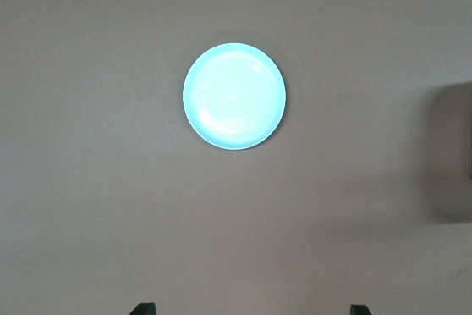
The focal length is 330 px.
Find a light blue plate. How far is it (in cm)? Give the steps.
Location: (233, 93)
Edges: (234, 43), (234, 149)
Apparent span = 149 - 43 = 106 px
Real span ≈ 18.6 cm
Distance from the camera = focal length × real span / apparent span = 330 × 18.6 / 106 = 57.9 cm
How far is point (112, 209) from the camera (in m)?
0.65
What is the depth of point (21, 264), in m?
0.67
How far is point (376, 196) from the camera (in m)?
0.63
